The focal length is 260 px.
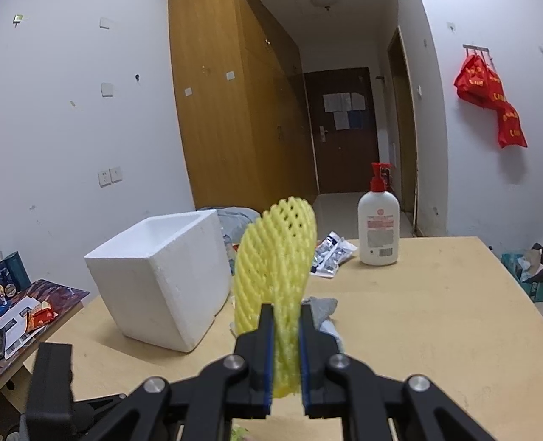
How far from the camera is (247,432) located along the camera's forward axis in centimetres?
19.9

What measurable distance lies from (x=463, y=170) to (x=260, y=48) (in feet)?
6.11

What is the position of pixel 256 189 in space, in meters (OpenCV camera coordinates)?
(-0.110, -0.225, 1.855)

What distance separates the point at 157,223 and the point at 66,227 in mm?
928

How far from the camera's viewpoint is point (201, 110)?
5.809 ft

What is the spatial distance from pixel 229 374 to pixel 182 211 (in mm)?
1948

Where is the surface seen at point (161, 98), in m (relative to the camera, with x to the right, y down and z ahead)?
(-0.808, -0.909, 1.640)

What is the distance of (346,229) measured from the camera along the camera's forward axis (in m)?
2.69

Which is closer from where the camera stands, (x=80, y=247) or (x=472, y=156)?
(x=80, y=247)

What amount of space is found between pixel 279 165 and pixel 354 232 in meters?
1.03

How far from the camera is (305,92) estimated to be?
3761 mm

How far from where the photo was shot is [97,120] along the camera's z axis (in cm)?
113.6

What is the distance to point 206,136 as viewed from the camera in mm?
1830

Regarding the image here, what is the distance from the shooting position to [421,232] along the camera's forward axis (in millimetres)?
2089

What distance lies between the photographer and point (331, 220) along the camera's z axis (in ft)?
9.94

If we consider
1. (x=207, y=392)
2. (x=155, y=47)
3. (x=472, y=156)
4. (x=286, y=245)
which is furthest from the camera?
(x=155, y=47)

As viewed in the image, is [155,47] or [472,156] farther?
[155,47]

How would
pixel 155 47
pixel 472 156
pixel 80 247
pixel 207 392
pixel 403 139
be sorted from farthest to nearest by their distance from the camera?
pixel 403 139 > pixel 155 47 > pixel 472 156 > pixel 80 247 > pixel 207 392

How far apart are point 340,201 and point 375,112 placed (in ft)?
5.11

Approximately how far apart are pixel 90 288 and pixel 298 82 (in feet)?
11.55

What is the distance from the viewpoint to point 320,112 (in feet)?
12.67

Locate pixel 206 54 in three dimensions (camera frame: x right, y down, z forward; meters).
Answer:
(-0.494, -1.249, 1.612)

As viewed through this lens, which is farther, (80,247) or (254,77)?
(254,77)
